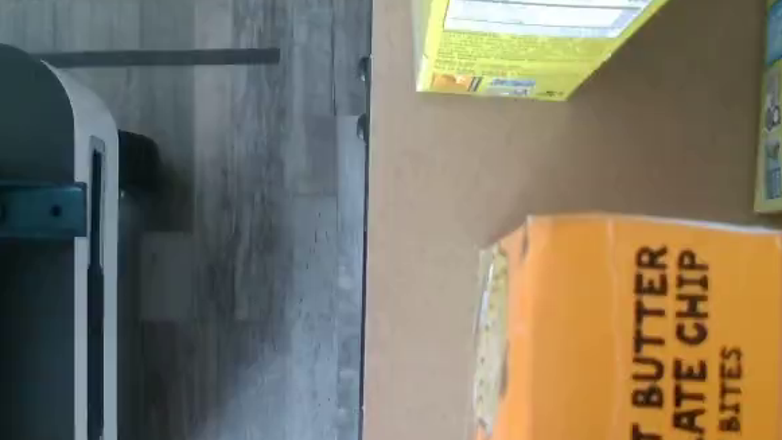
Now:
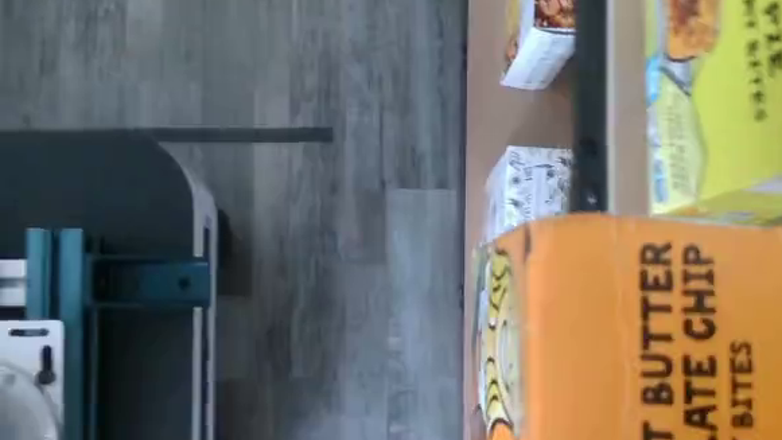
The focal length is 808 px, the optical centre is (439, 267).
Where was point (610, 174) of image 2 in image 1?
[370, 41]
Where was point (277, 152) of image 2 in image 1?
[220, 76]
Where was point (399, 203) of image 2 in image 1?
[351, 132]
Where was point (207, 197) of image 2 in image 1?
[103, 117]
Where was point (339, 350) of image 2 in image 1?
[287, 290]
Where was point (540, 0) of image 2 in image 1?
out of view
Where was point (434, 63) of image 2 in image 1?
out of view
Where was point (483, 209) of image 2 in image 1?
hidden
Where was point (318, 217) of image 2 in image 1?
[264, 146]
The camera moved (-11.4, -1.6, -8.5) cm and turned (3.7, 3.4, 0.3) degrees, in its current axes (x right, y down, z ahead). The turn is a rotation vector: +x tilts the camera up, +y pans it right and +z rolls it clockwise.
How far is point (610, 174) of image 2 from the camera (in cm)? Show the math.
Match in image 1: (370, 41)
Lens distortion: small
Without the rotation = (370, 41) rotated by (-3.7, -3.4, -0.3) degrees = (322, 95)
Shift in x = 322 - 610 = -288 px
Pixels from centre = 322 - 439 = -117 px
Depth = (focal length · move right - pixels from centre · move ahead) / shift = (808 · (-11.4) - (-117) · (-8.5)) / (-288) = (-9211.2 - 994.5) / (-288) = -10205.7 / (-288) = 35.4 cm
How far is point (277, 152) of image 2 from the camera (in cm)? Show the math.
Match in image 1: (220, 76)
Lens distortion: small
Without the rotation = (220, 76) rotated by (-3.7, -3.4, -0.3) degrees = (170, 129)
Shift in x = 170 - 277 = -107 px
Pixels from centre = 170 - 439 = -269 px
Depth = (focal length · move right - pixels from centre · move ahead) / shift = (808 · (-11.4) - (-269) · (-8.5)) / (-107) = (-9211.2 - 2286.5) / (-107) = -11497.7 / (-107) = 107.5 cm
